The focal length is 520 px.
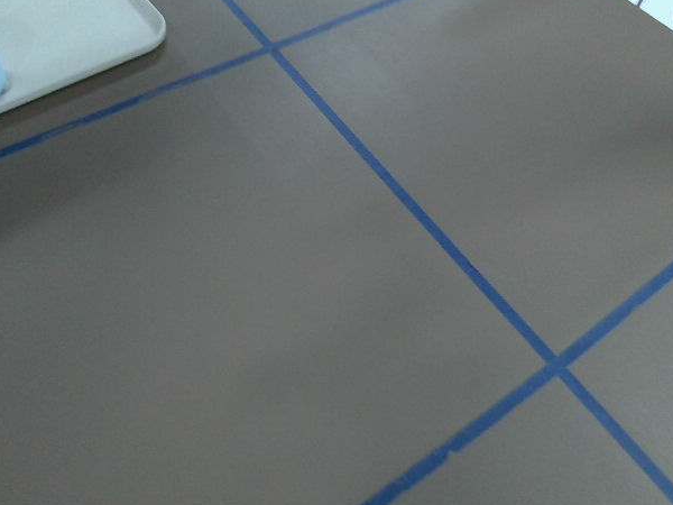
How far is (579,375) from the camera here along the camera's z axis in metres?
0.366

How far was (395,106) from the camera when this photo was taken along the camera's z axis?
497 millimetres

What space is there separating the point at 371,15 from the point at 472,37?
4.39 inches

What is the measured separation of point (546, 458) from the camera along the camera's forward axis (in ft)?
1.103

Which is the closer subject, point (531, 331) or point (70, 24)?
point (531, 331)

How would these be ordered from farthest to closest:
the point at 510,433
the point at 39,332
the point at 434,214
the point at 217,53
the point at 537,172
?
the point at 217,53, the point at 537,172, the point at 434,214, the point at 39,332, the point at 510,433

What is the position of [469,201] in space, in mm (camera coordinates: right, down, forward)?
(113, -43, 442)

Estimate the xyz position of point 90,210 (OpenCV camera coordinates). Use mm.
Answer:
(-199, -34, 420)

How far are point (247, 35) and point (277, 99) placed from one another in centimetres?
9.9

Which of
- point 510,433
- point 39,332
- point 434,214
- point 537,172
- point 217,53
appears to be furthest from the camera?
point 217,53

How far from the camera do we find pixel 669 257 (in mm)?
421

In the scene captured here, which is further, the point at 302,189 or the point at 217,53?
the point at 217,53

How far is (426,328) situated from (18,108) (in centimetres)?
41.4

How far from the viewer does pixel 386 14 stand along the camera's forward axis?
0.570 meters

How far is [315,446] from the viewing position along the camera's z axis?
33.4 centimetres

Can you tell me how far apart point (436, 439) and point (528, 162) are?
264mm

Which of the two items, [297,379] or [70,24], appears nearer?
[297,379]

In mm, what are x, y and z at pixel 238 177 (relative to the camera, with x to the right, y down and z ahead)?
(-84, -64, 444)

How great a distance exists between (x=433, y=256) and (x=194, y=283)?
186mm

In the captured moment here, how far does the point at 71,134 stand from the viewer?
1.512 feet

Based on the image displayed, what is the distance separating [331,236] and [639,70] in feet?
1.264

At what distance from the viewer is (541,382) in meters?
0.363

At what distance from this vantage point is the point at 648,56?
0.551 meters
